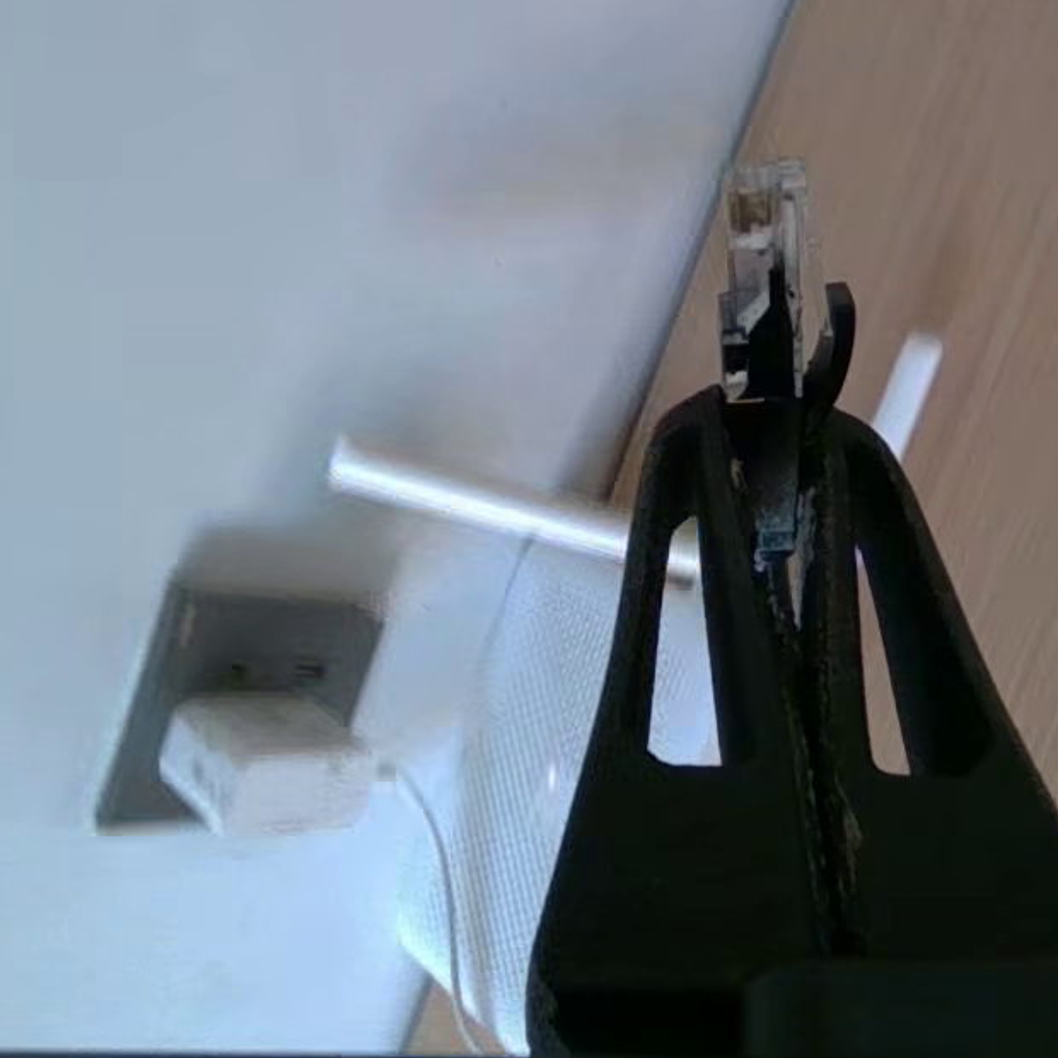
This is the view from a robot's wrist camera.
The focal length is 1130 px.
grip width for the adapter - 0.05 m
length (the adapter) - 0.07 m
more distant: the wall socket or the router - the router
